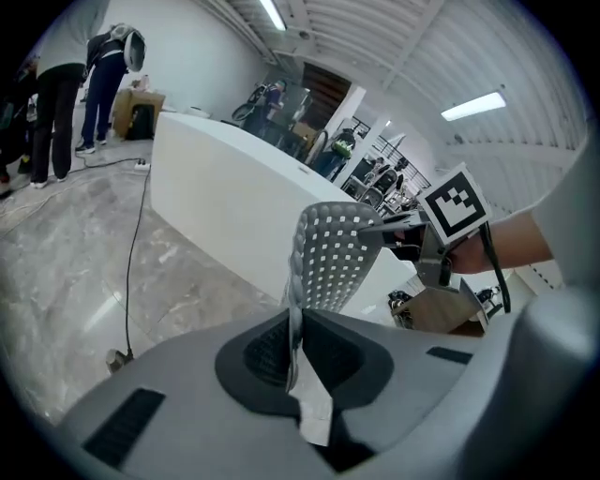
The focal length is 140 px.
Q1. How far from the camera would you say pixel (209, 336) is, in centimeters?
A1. 6.1

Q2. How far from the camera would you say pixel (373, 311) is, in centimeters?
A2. 116.7

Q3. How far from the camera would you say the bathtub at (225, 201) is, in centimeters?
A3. 52.0

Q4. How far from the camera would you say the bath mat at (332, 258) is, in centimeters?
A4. 22.4

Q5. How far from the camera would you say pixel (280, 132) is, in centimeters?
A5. 255.9

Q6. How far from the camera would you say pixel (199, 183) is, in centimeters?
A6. 50.7

